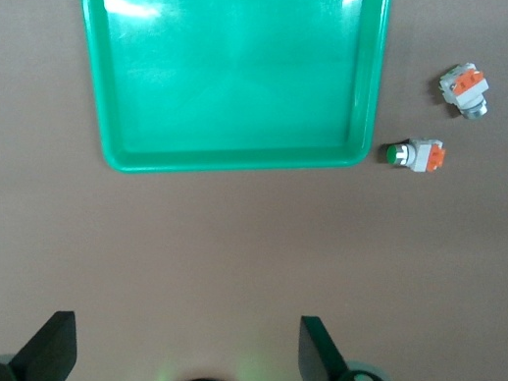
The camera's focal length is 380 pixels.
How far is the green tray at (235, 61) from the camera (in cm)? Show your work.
Physical size ≈ 33.5 cm
Edges: (91, 62), (381, 62)
Size in the image = 381 - 91 = 290 px
Depth = focal length · physical size / size in the image = 380 · 33.5 / 290 = 43.9 cm
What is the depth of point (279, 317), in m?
0.62
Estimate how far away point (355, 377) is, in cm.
10.7
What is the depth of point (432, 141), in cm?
48.0
